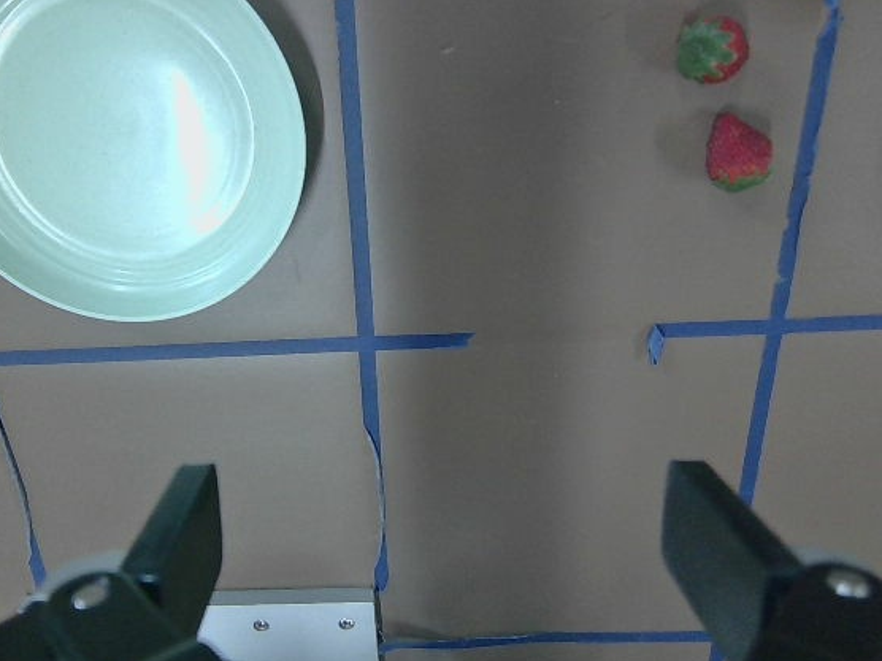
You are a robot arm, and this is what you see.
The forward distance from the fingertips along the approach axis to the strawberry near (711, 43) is 21.5 cm.
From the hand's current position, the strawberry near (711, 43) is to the right.
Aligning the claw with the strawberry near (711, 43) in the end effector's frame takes 13.4 cm to the right and 11.6 cm up.
